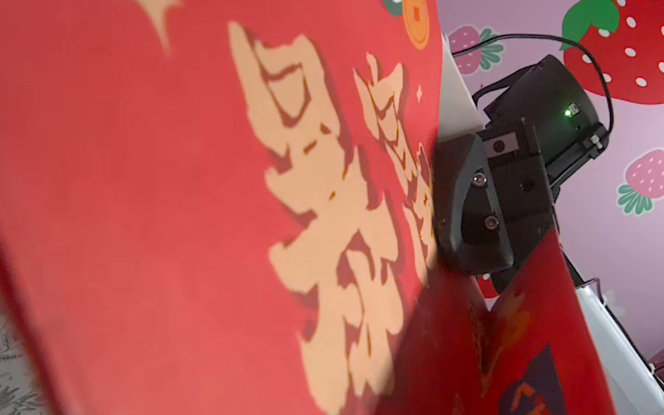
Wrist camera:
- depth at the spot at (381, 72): 13.4 centimetres
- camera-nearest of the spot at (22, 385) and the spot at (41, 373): the spot at (41, 373)
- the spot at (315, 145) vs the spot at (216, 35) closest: the spot at (216, 35)
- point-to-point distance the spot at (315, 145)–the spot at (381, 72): 5.8 centimetres
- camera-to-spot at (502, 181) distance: 22.2 centimetres
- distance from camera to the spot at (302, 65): 8.5 centimetres
